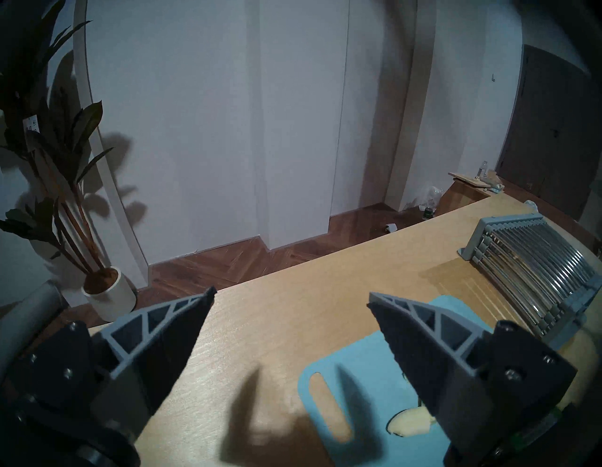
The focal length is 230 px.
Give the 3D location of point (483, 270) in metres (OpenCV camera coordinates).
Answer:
(0.357, 0.072, 0.387)

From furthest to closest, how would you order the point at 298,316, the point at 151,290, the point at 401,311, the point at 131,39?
the point at 151,290 > the point at 131,39 > the point at 298,316 > the point at 401,311

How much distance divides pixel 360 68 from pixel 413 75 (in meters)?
0.519

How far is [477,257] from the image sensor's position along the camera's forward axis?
0.389m

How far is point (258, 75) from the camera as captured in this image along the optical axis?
104.4 centimetres

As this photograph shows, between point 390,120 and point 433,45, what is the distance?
2.094ft

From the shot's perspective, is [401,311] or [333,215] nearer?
[401,311]

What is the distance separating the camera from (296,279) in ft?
1.196

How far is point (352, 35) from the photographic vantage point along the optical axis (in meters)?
1.273

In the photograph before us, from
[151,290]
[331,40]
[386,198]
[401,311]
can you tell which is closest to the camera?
[401,311]

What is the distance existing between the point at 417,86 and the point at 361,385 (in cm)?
205.1

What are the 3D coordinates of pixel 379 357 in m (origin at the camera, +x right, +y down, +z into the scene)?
(0.103, 0.153, 0.262)

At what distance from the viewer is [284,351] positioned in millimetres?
270

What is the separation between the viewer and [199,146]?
1.241 metres

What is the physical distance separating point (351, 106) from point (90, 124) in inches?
59.84

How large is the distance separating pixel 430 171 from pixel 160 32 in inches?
88.81

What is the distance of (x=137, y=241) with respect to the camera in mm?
1357

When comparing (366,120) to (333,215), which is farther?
(333,215)

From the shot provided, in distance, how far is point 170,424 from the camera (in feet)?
0.635

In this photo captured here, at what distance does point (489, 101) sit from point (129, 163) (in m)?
3.739

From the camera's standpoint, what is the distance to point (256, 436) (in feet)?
0.634

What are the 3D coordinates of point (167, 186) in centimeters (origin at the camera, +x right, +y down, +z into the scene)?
(-74.5, -26.4, 127.4)

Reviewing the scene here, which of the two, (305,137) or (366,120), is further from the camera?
(366,120)
